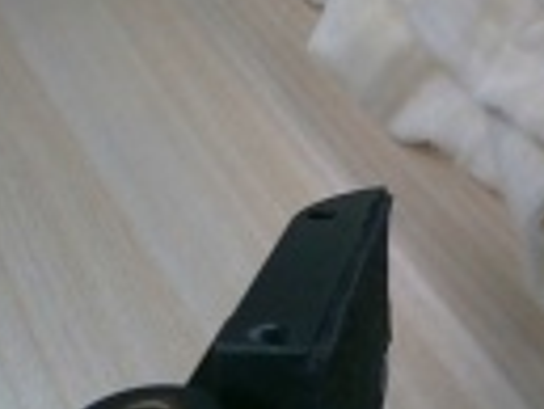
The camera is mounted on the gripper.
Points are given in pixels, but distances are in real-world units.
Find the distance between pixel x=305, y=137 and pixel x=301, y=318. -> Somewhere around 10.0 cm.
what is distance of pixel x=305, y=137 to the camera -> Somewhere near 17.1 cm.
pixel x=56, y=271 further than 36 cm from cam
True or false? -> false
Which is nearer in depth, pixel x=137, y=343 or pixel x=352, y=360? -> Pixel x=352, y=360 is in front.
